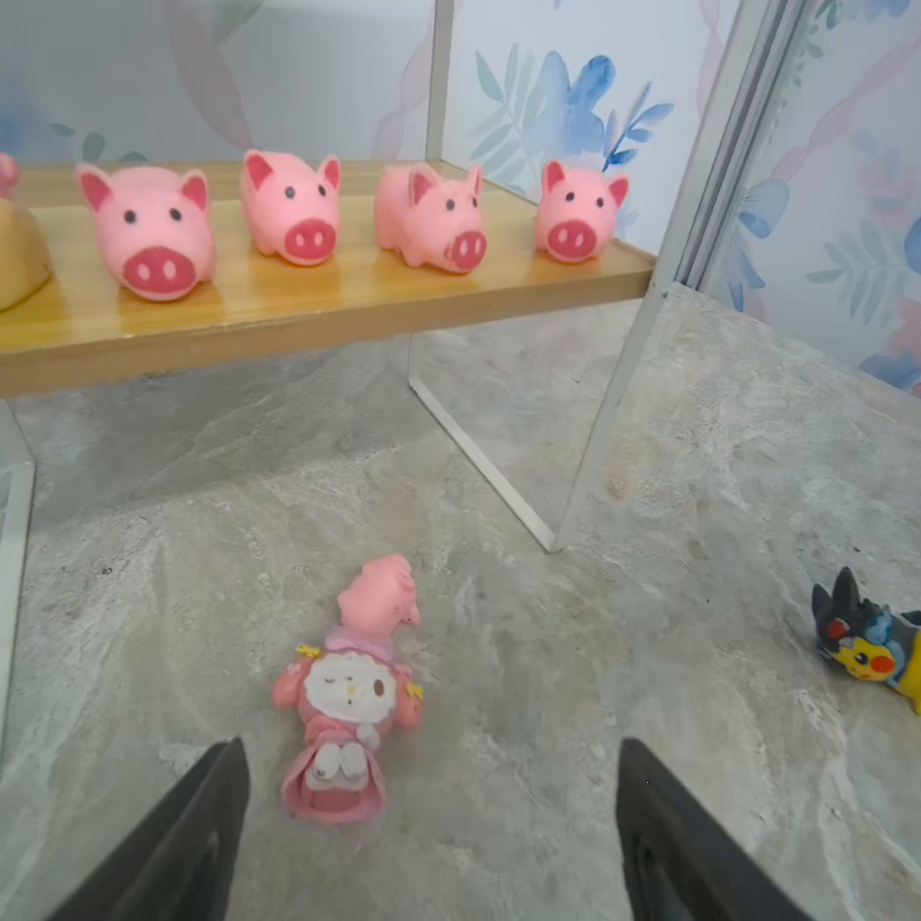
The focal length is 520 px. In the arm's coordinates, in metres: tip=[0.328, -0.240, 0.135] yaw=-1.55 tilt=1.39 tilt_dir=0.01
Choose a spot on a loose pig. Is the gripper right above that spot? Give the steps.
Loose pig: pixel (379, 595)
Spot straight below the gripper: below the picture
Gap right in the picture ≈ -0.018 m
Gap up in the picture ≈ 0.116 m
Picture right, in the arm's axes = (cos(yaw), sin(yaw)) = (cos(-1.55), sin(-1.55)) = (0.021, -1.000)
Picture up, in the arm's axes = (-sin(yaw), cos(yaw)) = (1.000, 0.021)
Move = gap right × picture right + gap up × picture up = -0.018 × (0.021, -1.000) + 0.116 × (1.000, 0.021) = (0.116, 0.020) m
Target = tip + move = (0.328, -0.240) + (0.116, 0.020) = (0.444, -0.220) m
Length of the move = √(0.116² + 0.020²) = 0.118 m
Lined up (within 0.02 m)? 0.118 ≥ 0.02, so no
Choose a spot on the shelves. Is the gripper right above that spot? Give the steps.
Shelves: pixel (262, 336)
Spot straight below the gripper: below the picture
Gap right in the picture ≈ -0.051 m
Gap up in the picture ≈ 0.096 m
Picture right, in the arm's axes = (cos(yaw), sin(yaw)) = (cos(-1.55), sin(-1.55)) = (0.021, -1.000)
Picture up, in the arm's axes = (-sin(yaw), cos(yaw)) = (1.000, 0.021)
Move = gap right × picture right + gap up × picture up = -0.051 × (0.021, -1.000) + 0.096 × (1.000, 0.021) = (0.095, 0.053) m
Target = tip + move = (0.328, -0.240) + (0.095, 0.053) = (0.423, -0.187) m
Length of the move = √(0.095² + 0.053²) = 0.109 m
Lined up (within 0.02 m)? 0.109 ≥ 0.02, so no
